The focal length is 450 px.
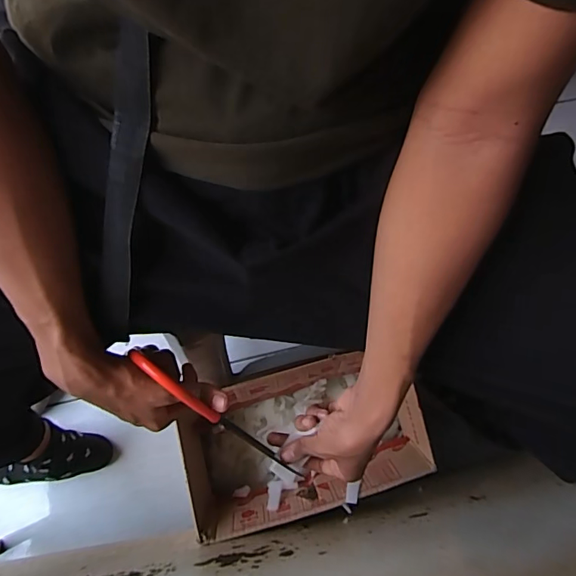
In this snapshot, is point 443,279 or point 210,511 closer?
point 443,279

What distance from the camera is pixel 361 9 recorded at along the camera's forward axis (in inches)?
7.53

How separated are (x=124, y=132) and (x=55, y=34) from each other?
7.0 cm

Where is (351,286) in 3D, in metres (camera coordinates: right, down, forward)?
(0.051, -0.001, 0.359)

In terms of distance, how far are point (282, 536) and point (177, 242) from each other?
1.246 feet

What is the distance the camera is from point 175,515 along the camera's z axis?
752mm

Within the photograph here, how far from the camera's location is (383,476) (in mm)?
575

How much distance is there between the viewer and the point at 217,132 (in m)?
0.279

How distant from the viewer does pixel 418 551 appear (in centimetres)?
38.5

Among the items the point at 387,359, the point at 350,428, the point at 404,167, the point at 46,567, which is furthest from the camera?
the point at 46,567

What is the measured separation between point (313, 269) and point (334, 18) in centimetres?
18.7

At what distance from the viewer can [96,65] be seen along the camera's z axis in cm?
28.0

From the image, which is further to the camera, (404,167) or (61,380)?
(61,380)

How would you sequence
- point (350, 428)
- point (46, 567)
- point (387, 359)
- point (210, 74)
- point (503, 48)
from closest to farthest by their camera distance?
point (503, 48), point (210, 74), point (387, 359), point (350, 428), point (46, 567)

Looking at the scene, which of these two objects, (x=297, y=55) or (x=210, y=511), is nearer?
(x=297, y=55)

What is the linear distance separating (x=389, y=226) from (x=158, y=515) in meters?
0.673

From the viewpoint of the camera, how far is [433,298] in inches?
12.04

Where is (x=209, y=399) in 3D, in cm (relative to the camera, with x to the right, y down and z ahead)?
(-6.9, 9.8, 39.7)

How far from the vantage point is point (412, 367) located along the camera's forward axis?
34.1 cm

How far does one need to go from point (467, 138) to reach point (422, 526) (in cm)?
39.8

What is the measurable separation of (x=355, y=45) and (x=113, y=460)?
0.785m

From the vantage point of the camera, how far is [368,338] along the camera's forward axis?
1.212 feet

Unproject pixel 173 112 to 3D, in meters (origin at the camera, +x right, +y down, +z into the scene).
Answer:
(-0.071, -0.108, 0.279)
